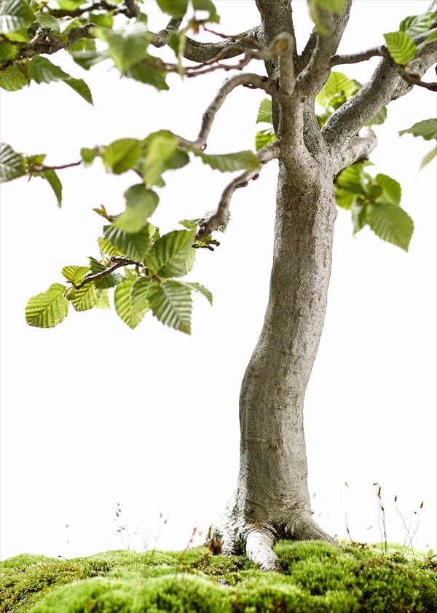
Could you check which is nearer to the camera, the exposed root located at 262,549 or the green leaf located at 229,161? That's the green leaf.
